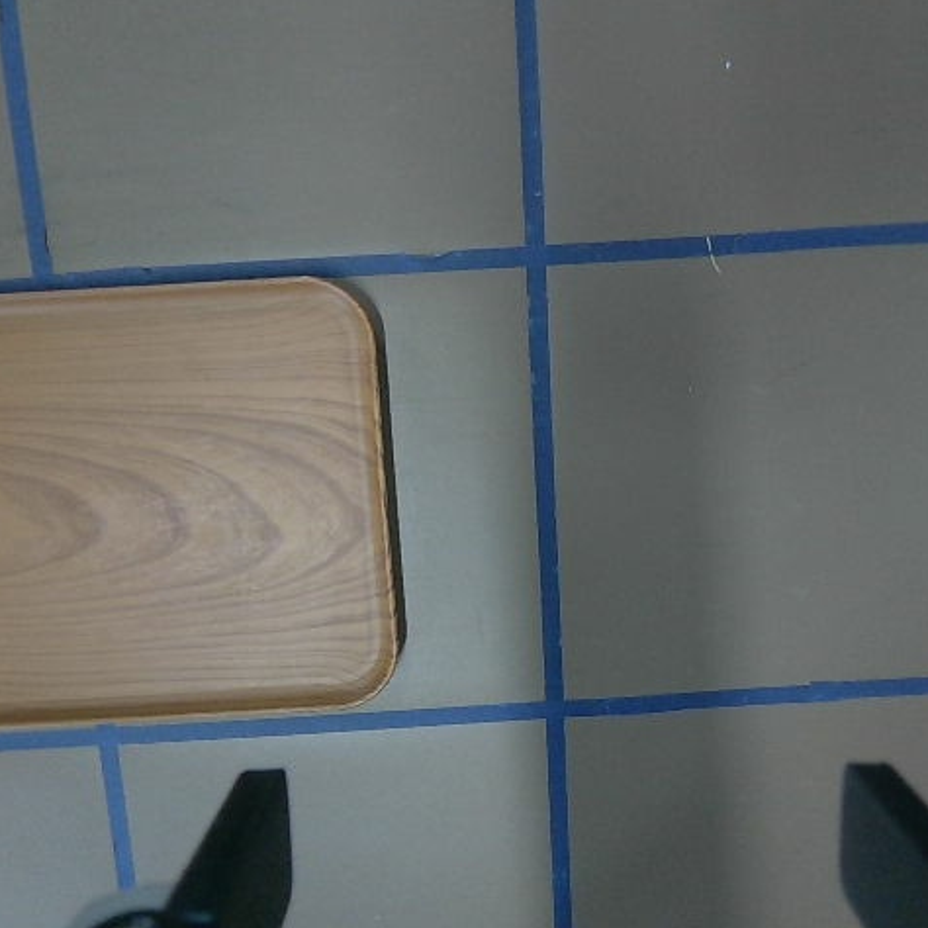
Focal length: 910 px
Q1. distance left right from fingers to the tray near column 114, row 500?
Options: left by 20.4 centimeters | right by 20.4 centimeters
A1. left by 20.4 centimeters

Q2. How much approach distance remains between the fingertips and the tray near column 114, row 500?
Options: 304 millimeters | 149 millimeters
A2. 304 millimeters

